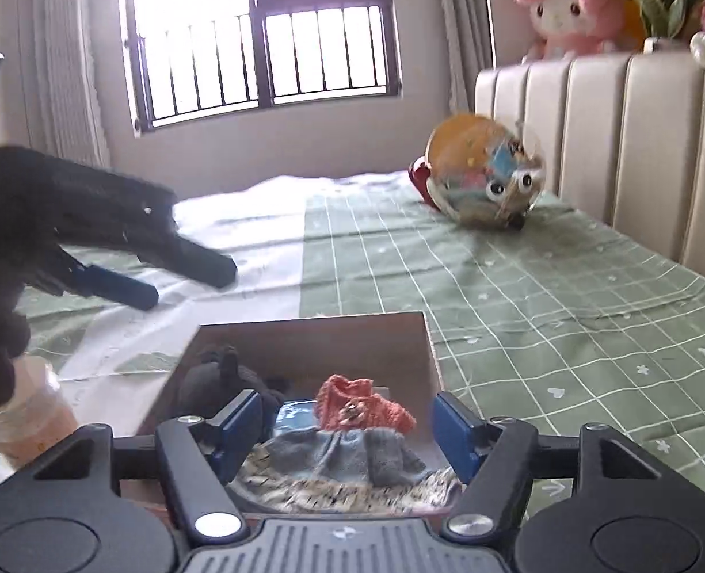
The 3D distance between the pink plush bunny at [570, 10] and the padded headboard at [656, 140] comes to 74 centimeters.
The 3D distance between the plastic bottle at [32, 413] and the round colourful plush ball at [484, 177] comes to 72 centimeters.
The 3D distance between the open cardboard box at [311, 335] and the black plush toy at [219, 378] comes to 12 centimeters.
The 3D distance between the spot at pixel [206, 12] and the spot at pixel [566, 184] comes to 196 centimeters.
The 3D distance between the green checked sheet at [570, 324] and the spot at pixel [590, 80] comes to 54 centimeters.
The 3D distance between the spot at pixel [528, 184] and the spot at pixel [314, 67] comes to 168 centimeters.
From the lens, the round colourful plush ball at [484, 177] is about 71 centimeters away.
